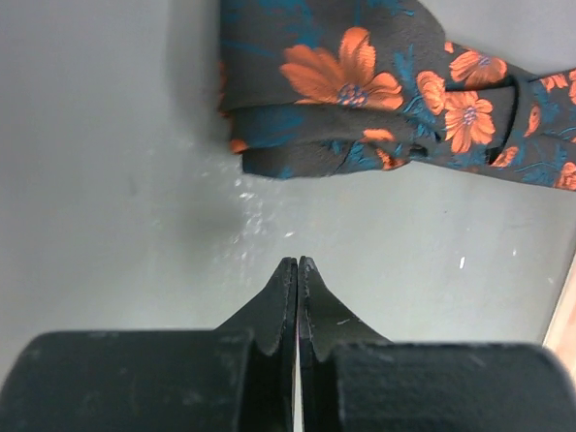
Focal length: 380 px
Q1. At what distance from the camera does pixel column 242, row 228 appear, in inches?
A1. It's 6.7 inches away.

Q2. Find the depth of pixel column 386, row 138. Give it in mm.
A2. The depth is 126 millimeters.

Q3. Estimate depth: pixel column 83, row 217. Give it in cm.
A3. 13.7 centimeters, roughly.

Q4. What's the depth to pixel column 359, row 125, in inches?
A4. Maybe 4.7 inches.

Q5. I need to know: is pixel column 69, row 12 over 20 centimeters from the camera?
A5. no

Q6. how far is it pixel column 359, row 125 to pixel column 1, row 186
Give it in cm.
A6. About 11.7 centimeters apart.

